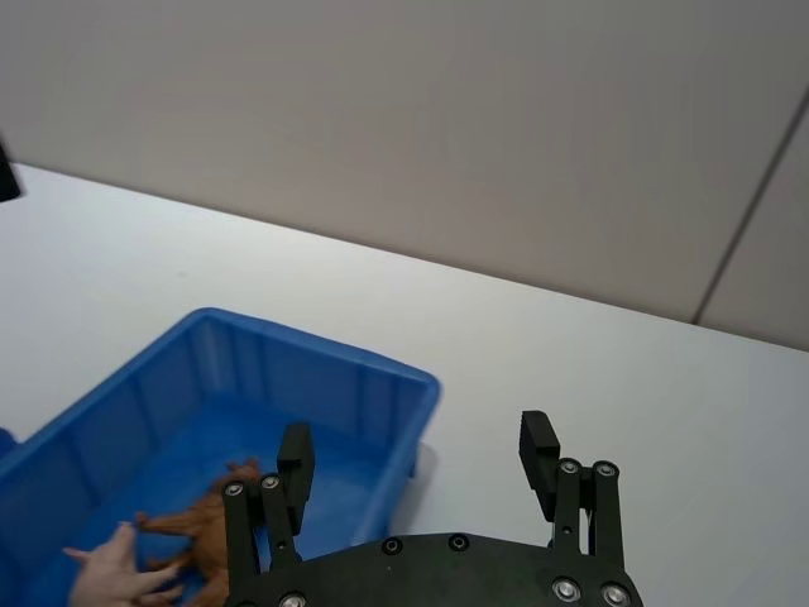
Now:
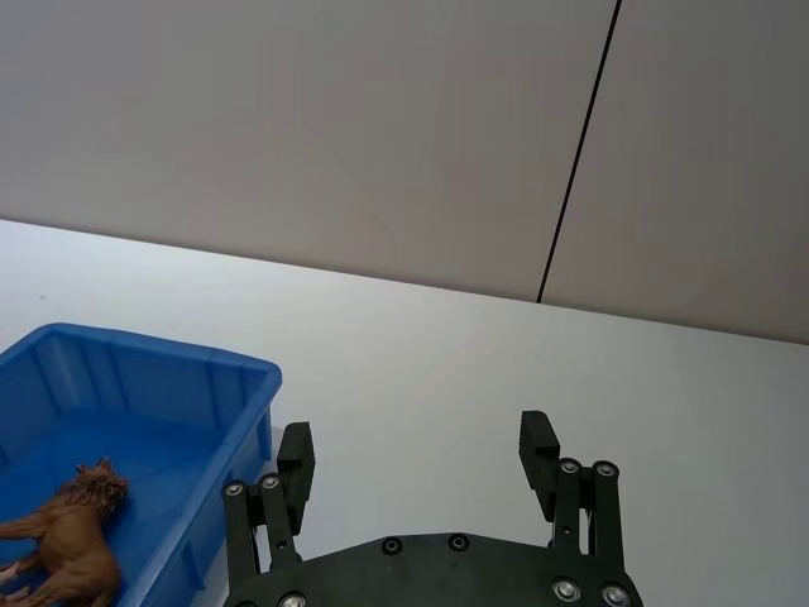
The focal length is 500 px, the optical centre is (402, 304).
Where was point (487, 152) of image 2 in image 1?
[665, 150]
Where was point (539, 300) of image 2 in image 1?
[695, 321]
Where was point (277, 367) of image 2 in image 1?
[436, 380]
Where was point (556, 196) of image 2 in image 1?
[744, 206]
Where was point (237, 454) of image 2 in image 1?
[402, 479]
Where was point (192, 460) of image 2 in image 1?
[333, 467]
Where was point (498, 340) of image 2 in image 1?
[657, 366]
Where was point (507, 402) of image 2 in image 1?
[674, 441]
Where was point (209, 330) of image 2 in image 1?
[342, 324]
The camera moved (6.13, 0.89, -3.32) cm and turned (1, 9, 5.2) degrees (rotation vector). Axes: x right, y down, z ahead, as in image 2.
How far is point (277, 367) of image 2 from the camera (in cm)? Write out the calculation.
Match in image 1: (436, 380)
Lens distortion: small
Corrected for the turn = (436, 380) rotated by (-1, -9, -5.2) degrees = (365, 389)
Disparity in x = 365 - 277 = 88 px
Pixels from centre = 365 - 402 = -37 px
Depth = (focal length * move right - pixels from centre * move ahead) / disparity = (500 * 6.13 - (-37) * (-3.32)) / 88 = (3065 - 122.84) / 88 = 2942.16 / 88 = 33.4 cm
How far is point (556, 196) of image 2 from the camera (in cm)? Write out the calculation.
Match in image 1: (744, 206)
Lens distortion: small
Corrected for the turn = (744, 206) rotated by (-1, -9, -5.2) degrees = (630, 198)
Disparity in x = 630 - 556 = 74 px
Pixels from centre = 630 - 402 = 228 px
Depth = (focal length * move right - pixels from centre * move ahead) / disparity = (500 * 6.13 - 228 * (-3.32)) / 74 = (3065 - (-756.96)) / 74 = 3821.96 / 74 = 51.6 cm
